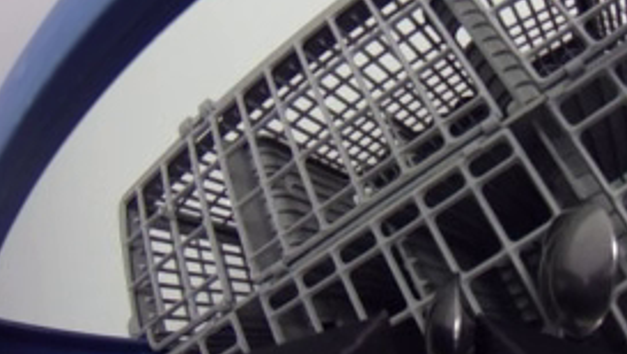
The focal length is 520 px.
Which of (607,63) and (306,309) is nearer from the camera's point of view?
(607,63)

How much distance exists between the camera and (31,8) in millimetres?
556

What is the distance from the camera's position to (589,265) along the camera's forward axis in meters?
0.088

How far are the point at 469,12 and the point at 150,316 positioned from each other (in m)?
0.159

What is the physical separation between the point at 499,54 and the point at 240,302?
0.351 ft

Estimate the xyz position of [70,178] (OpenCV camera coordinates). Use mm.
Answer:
(-262, -1, 514)

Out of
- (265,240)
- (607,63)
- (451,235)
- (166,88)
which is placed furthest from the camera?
(166,88)

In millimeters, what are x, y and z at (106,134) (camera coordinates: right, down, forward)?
(-205, -42, 484)

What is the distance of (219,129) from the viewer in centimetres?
19.1

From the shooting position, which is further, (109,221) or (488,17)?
(109,221)

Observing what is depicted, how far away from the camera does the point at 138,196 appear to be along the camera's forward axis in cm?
21.0

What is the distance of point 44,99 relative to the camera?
0.062 meters

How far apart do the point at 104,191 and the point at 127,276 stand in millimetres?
286

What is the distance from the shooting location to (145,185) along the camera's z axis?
0.210m

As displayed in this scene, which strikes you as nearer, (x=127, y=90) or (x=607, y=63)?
(x=607, y=63)

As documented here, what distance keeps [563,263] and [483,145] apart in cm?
4.0

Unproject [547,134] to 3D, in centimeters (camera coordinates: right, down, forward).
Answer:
(5.7, -1.1, 11.8)

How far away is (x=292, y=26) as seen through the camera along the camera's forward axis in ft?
1.188

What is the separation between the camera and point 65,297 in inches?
18.55

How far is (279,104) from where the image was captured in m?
0.172

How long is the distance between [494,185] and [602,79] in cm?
3.9

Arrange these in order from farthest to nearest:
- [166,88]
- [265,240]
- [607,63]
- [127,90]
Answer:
[127,90] > [166,88] > [265,240] > [607,63]

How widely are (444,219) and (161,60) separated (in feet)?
1.265
